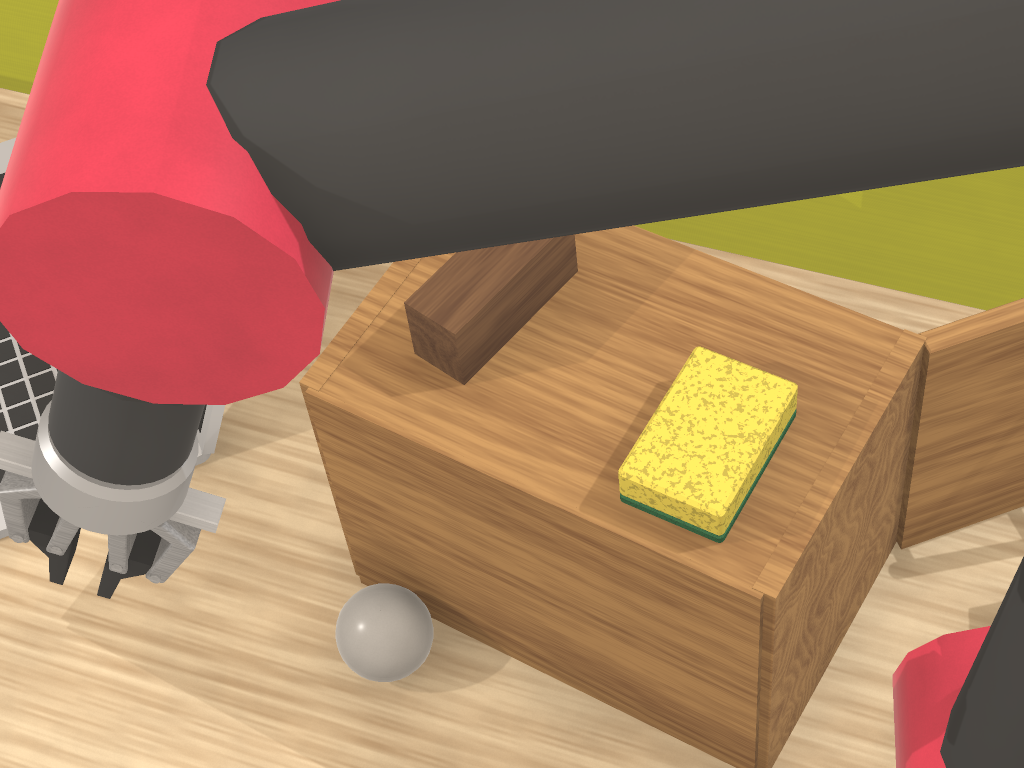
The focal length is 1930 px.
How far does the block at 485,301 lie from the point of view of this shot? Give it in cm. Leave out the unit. 98.0
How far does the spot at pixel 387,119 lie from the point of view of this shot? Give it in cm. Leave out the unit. 53.3
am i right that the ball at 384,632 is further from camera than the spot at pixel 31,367 No.
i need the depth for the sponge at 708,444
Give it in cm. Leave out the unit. 93.7
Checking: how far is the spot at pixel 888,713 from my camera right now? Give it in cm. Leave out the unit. 108.9
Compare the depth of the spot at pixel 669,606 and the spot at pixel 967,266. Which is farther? spot at pixel 967,266
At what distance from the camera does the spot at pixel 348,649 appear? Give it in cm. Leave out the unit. 109.6
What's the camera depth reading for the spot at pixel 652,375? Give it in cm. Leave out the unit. 99.7
